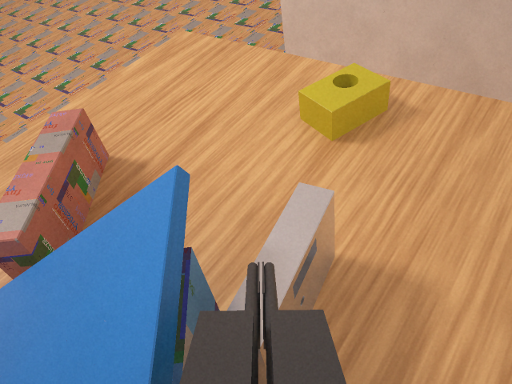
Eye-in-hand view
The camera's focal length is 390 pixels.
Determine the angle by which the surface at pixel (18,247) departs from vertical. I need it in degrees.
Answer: 0
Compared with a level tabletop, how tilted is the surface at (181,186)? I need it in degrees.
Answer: 60
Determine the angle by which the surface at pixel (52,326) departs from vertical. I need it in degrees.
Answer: 60
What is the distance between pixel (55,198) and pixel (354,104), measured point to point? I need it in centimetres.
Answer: 24.3
